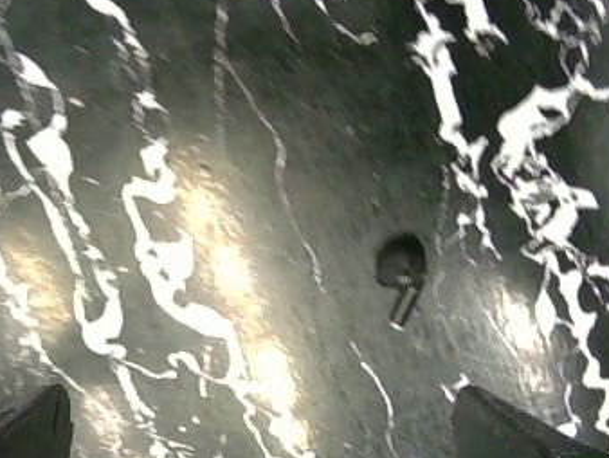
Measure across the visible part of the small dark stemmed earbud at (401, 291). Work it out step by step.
True size ≈ 3.5 cm
Opposite edges: (401, 233), (401, 327)
Size in pixels = 327 - 233 = 94 px
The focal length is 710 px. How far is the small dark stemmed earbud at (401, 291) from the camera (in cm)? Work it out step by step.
Distance from the camera = focal length × true size / size in pixels = 710 × 3.5 / 94 = 26.4 cm
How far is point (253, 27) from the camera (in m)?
0.236
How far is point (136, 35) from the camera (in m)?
0.247
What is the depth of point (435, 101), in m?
0.232
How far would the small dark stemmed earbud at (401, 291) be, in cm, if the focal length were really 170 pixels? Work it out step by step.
Distance from the camera = focal length × true size / size in pixels = 170 × 3.5 / 94 = 6.3 cm
